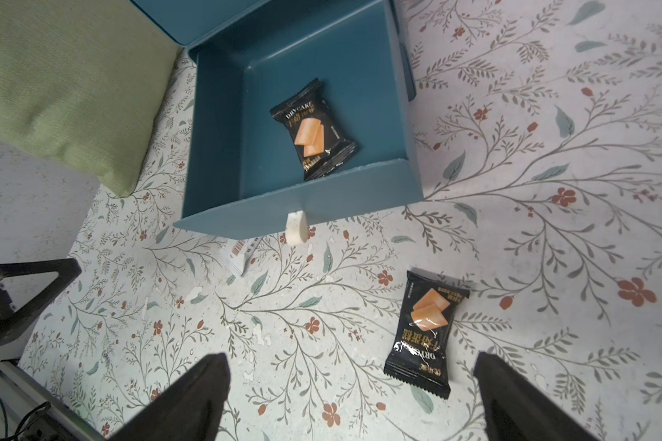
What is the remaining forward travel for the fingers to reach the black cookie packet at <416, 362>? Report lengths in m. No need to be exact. Approximately 0.08 metres.
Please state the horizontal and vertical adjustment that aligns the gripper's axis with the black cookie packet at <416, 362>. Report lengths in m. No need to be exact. Move the gripper 0.05 metres right and 0.10 metres down.
